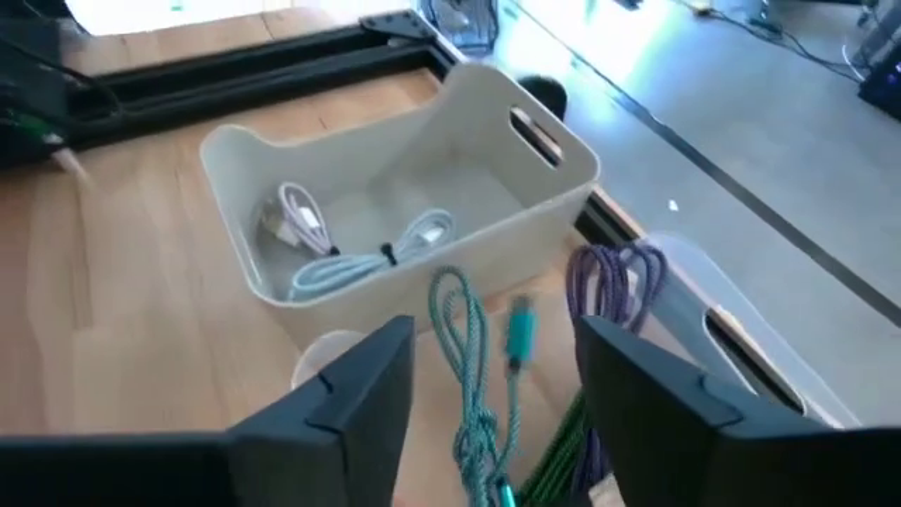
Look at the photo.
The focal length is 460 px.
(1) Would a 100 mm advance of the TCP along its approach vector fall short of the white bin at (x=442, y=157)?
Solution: yes
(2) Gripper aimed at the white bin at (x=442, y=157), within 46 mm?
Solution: yes
